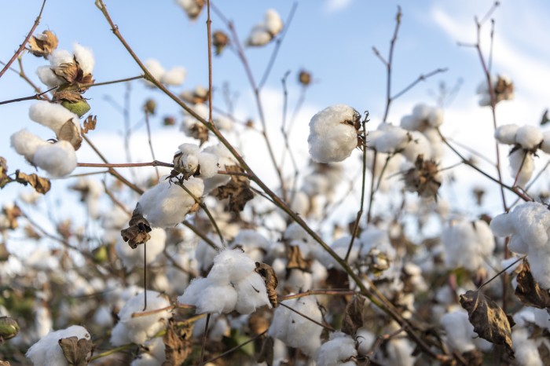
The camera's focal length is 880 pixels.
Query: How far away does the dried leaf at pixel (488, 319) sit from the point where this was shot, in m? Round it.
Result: 0.69 meters
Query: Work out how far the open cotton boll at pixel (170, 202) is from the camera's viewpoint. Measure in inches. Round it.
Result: 27 inches
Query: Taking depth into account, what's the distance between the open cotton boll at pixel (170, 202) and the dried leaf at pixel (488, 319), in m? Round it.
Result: 0.27 meters
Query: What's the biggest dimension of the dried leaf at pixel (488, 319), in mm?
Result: 62 millimeters
